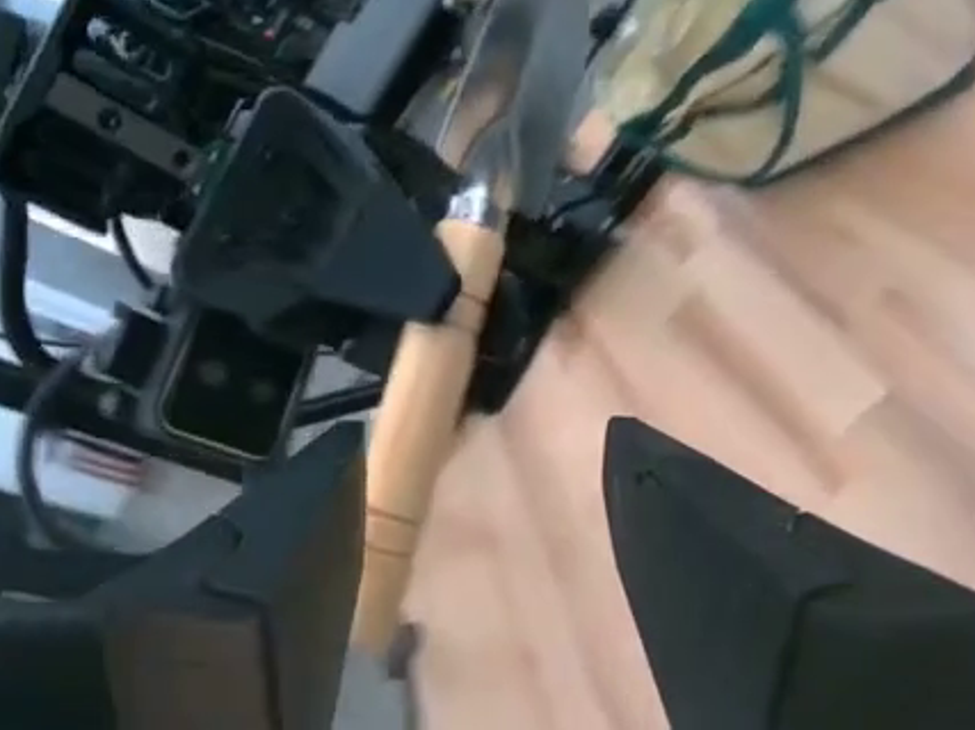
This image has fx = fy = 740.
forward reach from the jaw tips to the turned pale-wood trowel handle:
38 mm
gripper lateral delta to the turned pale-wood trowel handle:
left: 12 mm
